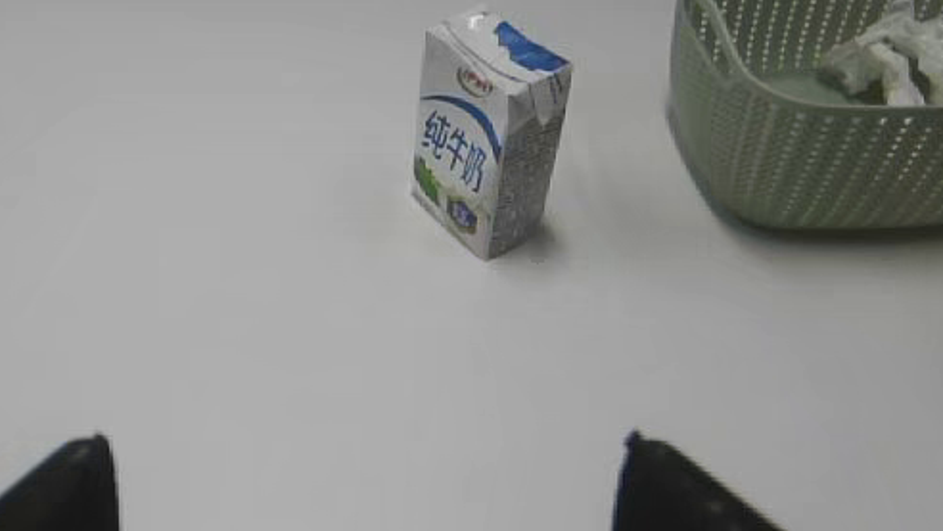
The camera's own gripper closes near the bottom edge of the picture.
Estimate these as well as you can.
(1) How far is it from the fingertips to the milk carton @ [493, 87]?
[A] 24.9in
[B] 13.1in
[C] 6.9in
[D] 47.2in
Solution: [B] 13.1in
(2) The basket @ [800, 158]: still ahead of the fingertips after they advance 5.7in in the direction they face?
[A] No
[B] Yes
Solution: [B] Yes
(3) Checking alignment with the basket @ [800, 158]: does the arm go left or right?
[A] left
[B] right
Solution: [B] right
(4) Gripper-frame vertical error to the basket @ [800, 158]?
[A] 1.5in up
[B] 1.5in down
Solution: [B] 1.5in down
